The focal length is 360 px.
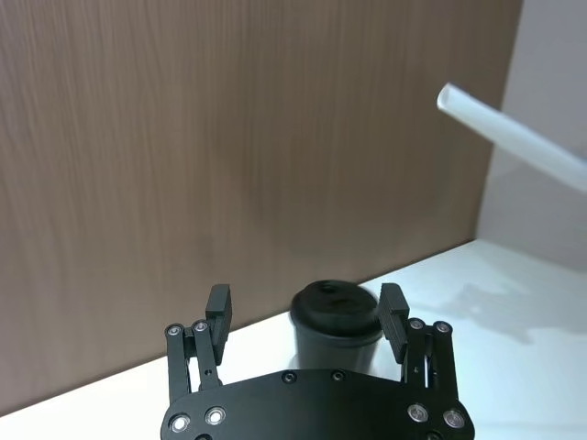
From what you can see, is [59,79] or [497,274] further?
[497,274]

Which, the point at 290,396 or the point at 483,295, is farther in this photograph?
the point at 483,295

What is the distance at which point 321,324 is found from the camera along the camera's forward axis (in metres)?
0.311

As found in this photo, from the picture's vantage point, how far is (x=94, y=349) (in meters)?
0.363

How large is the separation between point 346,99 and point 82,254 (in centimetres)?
35.0

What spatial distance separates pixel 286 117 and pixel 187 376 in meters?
0.332

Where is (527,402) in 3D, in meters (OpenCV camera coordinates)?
(0.240, 0.185, 0.365)

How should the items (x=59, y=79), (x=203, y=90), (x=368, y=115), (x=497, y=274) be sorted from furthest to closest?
1. (x=497, y=274)
2. (x=368, y=115)
3. (x=203, y=90)
4. (x=59, y=79)

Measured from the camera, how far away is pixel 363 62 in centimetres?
46.4

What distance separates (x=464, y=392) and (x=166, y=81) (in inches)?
16.97

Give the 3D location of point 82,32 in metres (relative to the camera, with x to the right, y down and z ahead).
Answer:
(-0.167, -0.151, 0.284)

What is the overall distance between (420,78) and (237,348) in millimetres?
463

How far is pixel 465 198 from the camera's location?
0.731 metres

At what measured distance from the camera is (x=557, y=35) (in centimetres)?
61.9

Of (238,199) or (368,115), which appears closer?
(238,199)

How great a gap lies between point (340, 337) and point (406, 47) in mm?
413

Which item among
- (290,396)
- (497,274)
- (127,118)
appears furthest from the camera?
(497,274)

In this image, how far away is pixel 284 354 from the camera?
42.9 centimetres

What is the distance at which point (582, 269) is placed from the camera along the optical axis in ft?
2.177

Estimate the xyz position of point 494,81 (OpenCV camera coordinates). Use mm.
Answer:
(377, -263, 667)

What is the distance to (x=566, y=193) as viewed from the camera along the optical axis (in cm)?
66.0

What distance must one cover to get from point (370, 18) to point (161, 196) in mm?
335

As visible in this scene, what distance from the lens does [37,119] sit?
0.283 meters
